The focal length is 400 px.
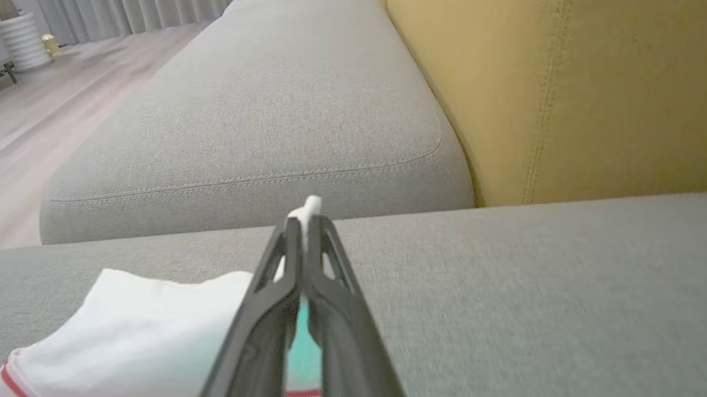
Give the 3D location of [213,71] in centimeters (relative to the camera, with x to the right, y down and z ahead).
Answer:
(-24.4, -22.3, 68.0)

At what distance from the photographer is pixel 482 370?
0.19 m

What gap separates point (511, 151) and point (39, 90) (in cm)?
273.2

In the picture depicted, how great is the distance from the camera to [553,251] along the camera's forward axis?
0.27 meters

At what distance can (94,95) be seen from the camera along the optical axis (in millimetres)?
1928

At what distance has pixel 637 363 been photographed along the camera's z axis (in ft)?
0.64

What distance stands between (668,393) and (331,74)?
1.745ft

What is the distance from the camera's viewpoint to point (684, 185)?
398 mm

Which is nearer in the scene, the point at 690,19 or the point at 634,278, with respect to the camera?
the point at 634,278

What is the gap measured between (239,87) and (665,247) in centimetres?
53.0

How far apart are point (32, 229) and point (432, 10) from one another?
1117 mm

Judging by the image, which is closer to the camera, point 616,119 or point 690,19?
point 690,19

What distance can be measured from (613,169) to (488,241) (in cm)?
19.0

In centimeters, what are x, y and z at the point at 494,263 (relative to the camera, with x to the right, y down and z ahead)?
(8.4, 3.9, 25.7)

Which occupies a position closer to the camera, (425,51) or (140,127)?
(140,127)

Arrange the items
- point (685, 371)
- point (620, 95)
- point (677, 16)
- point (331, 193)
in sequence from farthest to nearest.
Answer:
point (331, 193) > point (620, 95) > point (677, 16) > point (685, 371)

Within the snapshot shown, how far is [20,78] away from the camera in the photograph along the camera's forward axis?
253.7 centimetres

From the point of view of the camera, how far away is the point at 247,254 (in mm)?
283

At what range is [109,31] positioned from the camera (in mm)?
3231

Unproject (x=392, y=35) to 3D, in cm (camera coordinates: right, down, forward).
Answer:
(8.0, -34.3, 86.4)

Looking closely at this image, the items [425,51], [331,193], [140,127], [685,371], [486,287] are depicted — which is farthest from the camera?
[425,51]

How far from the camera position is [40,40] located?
8.826 feet

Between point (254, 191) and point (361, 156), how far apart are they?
12.7 centimetres
